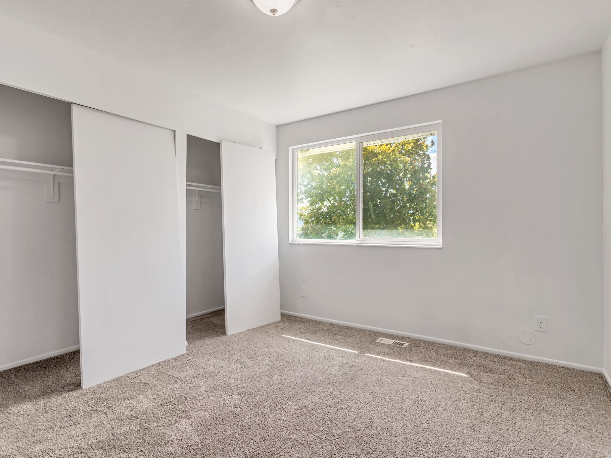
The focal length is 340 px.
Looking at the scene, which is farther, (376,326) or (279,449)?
(376,326)

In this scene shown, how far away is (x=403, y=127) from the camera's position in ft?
11.6

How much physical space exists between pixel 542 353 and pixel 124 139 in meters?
3.83

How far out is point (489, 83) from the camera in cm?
306

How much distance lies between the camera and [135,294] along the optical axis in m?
2.75

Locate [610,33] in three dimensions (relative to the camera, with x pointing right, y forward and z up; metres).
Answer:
(2.06, 2.38, 1.33)

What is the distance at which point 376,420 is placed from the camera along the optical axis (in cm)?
202

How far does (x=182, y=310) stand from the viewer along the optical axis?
3117mm

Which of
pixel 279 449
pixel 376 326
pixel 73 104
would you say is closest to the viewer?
pixel 279 449

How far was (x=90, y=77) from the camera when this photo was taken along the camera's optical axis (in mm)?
2540

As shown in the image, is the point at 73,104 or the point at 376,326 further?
the point at 376,326

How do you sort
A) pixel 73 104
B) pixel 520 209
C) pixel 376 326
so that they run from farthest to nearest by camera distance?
1. pixel 376 326
2. pixel 520 209
3. pixel 73 104

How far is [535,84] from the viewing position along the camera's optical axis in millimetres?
2854

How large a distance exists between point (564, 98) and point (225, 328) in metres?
3.73

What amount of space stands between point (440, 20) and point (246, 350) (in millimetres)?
2989

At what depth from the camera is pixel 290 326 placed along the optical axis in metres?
3.92

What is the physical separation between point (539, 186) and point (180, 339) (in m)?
3.32

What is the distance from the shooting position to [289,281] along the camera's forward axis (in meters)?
4.38

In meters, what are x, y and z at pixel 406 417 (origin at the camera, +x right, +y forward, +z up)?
(0.60, 2.05, -1.12)

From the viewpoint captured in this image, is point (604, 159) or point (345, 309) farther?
point (345, 309)

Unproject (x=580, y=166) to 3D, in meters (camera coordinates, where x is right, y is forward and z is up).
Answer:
(2.11, 2.70, 0.48)

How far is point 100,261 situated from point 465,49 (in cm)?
316

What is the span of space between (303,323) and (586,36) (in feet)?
11.6
